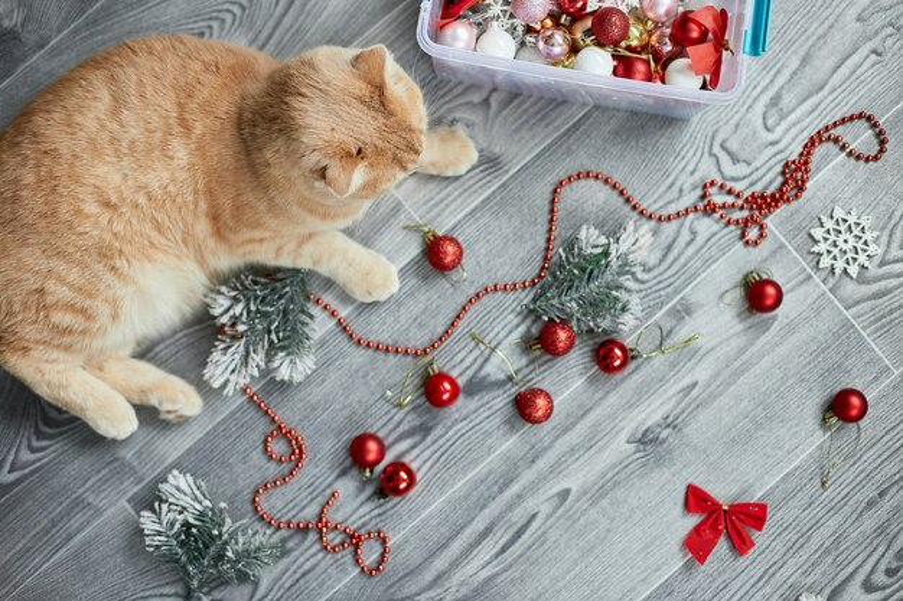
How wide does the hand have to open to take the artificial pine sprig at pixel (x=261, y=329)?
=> Best guess: 103 mm.
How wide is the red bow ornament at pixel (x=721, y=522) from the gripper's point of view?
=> I'd put it at 66 mm.
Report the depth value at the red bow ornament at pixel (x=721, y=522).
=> Somewhere near 1001 mm.
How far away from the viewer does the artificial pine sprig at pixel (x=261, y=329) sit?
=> Looks like 980 mm.
